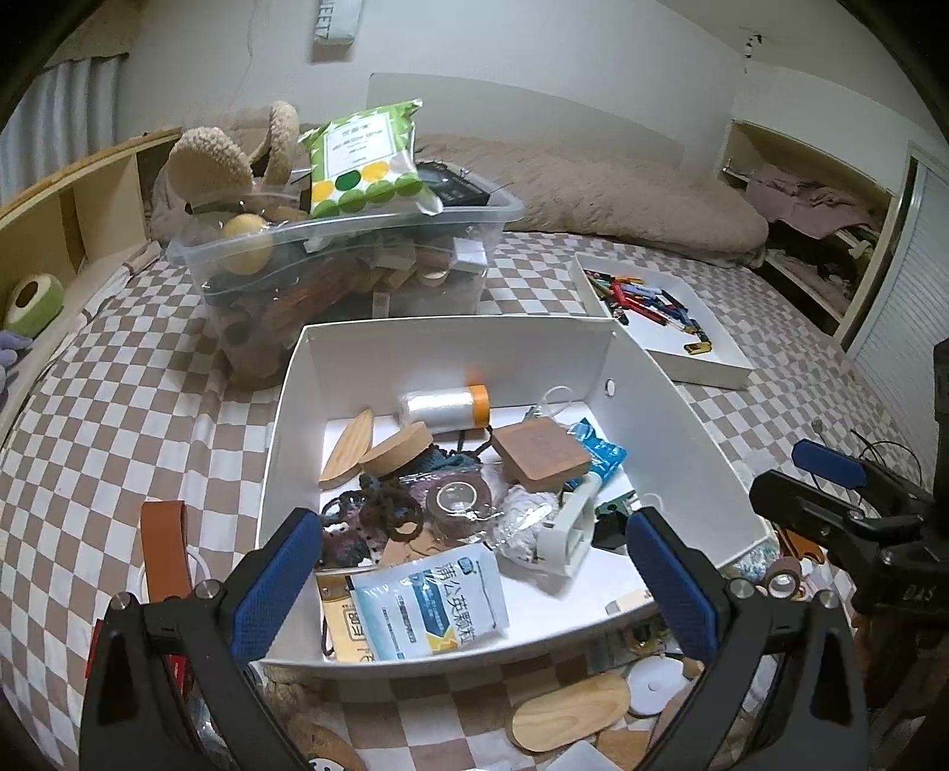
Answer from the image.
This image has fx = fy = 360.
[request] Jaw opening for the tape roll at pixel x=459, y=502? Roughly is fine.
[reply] approx. 5 cm
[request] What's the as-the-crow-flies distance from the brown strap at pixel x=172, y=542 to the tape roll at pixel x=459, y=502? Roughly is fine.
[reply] approx. 25 cm
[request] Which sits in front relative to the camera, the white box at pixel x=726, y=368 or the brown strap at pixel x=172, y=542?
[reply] the brown strap
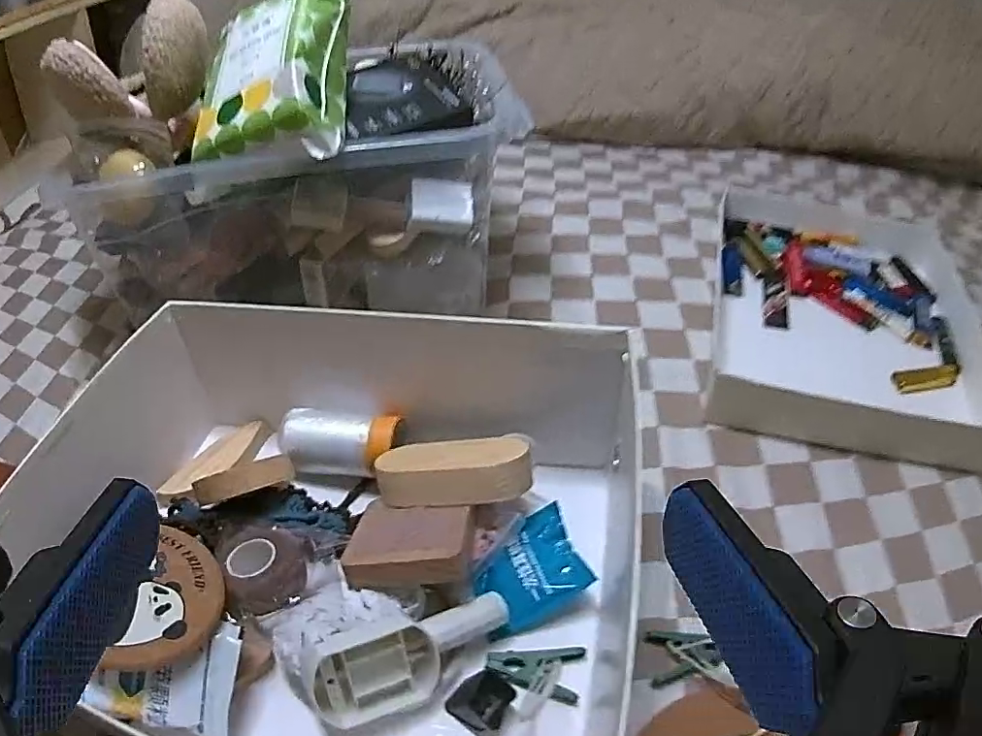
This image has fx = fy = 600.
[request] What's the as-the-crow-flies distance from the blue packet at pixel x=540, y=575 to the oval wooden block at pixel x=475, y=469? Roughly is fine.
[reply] approx. 7 cm
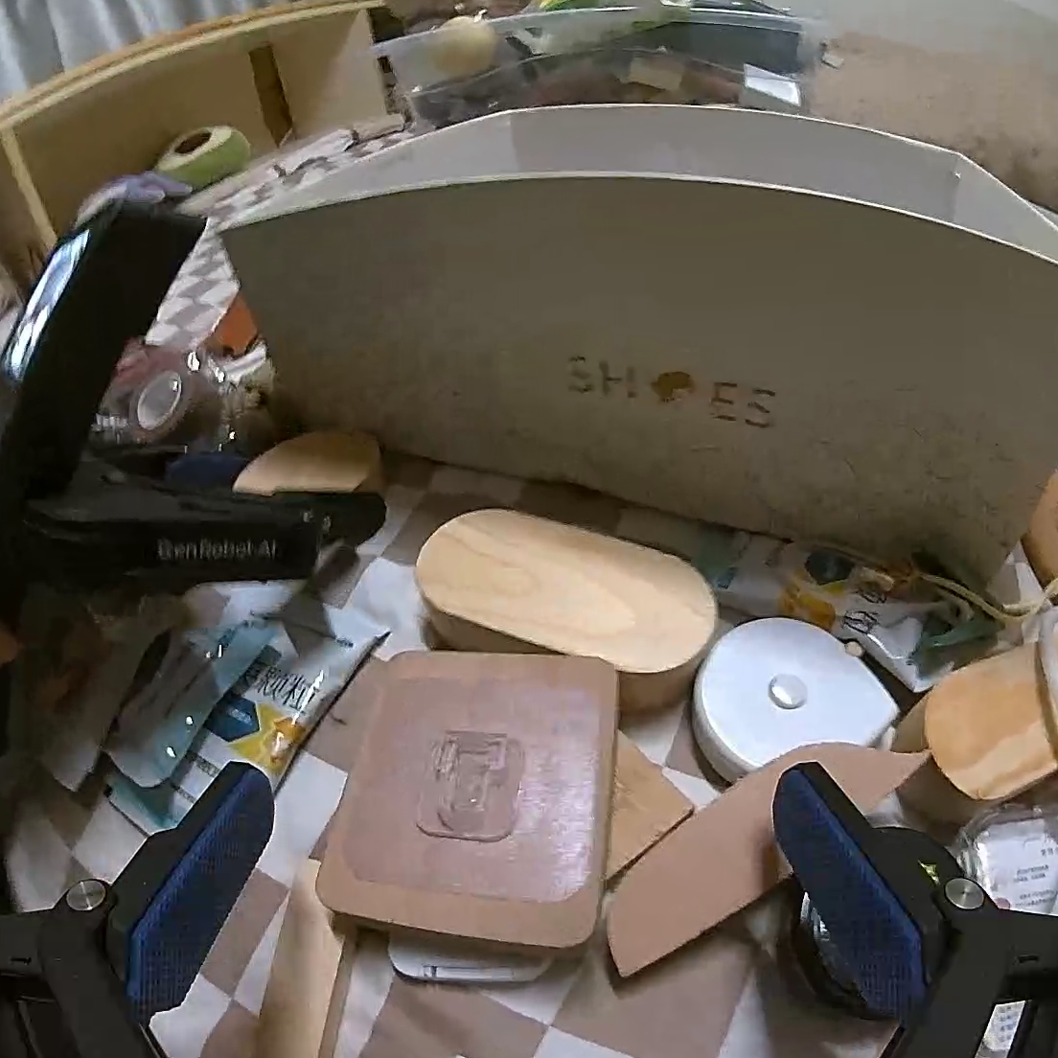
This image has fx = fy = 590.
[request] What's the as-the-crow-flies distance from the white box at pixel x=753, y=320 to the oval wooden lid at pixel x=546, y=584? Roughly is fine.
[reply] approx. 9 cm
